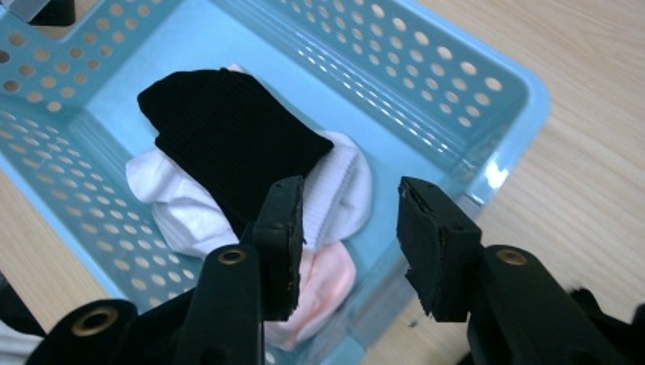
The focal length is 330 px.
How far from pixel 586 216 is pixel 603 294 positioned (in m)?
0.05

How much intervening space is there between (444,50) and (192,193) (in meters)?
0.18

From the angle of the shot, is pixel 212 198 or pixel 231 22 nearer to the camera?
pixel 212 198

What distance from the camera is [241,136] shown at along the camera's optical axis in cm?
21.6

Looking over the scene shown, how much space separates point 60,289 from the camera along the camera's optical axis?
9.99 inches

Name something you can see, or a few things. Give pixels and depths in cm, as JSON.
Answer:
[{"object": "white sock", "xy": [171, 201], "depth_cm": 23.0}, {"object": "pink sock", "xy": [323, 286], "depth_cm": 21.1}]

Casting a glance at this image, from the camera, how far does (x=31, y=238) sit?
0.27m

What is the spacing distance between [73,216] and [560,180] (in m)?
0.30

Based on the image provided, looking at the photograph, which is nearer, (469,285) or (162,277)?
(469,285)

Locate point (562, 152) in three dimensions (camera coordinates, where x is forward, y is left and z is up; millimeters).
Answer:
(223, -163, 20)

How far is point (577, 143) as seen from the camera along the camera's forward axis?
0.22 meters

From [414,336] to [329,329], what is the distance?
0.06 meters

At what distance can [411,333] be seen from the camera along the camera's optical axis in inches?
8.43

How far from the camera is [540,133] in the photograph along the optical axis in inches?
8.97

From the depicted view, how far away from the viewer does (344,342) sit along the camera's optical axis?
14.1 cm

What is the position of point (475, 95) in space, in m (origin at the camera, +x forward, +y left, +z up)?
(0.185, -0.086, 0.049)

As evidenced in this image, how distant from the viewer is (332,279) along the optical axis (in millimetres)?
213

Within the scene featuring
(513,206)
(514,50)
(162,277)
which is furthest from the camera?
(514,50)
